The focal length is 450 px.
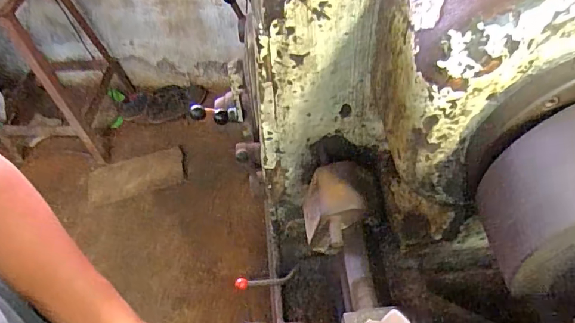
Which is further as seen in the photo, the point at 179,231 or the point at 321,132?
the point at 179,231

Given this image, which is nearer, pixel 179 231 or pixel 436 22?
pixel 436 22

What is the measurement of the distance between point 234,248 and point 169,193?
0.399 meters

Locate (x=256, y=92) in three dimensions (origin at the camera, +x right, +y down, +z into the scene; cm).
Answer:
(-4.1, -9.3, 60.0)

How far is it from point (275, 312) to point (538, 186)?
702mm

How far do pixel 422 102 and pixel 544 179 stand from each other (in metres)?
0.123

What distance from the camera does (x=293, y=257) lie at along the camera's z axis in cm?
91.7

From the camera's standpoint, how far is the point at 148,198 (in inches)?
73.17

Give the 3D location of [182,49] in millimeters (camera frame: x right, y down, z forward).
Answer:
(-481, -514, 2051)

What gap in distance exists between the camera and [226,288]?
5.075ft

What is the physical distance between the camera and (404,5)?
0.426 meters

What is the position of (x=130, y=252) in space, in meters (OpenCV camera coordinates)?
(-0.622, 0.362, 1.784)

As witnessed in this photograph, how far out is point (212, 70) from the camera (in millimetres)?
2095

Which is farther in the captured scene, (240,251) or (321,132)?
(240,251)

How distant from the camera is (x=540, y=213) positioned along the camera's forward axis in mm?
326

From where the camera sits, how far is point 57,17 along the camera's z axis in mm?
1990

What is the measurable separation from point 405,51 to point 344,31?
0.413 feet

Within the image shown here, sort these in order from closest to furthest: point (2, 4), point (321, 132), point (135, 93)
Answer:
1. point (321, 132)
2. point (2, 4)
3. point (135, 93)

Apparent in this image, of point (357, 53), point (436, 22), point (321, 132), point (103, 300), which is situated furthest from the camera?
point (321, 132)

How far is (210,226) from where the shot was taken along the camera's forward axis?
175.8 centimetres

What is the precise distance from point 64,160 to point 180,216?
56.7 cm

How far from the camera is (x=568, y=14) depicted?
32.8 cm

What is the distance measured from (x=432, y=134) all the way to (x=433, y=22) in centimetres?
10.1
